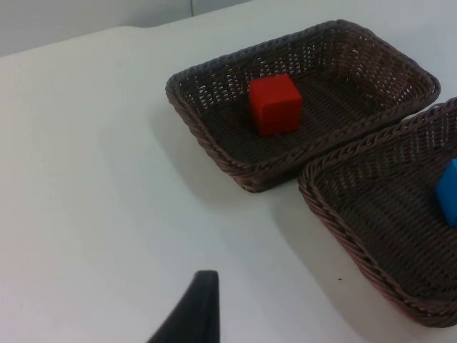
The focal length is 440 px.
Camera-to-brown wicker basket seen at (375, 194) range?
The brown wicker basket seen at (375, 194) has a depth from the camera of 0.486 meters.
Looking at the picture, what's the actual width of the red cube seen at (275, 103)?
Measured across, the red cube seen at (275, 103) comes to 0.062 meters.
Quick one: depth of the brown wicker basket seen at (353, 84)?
Along the camera's viewing axis, the brown wicker basket seen at (353, 84) is 0.607 meters out.
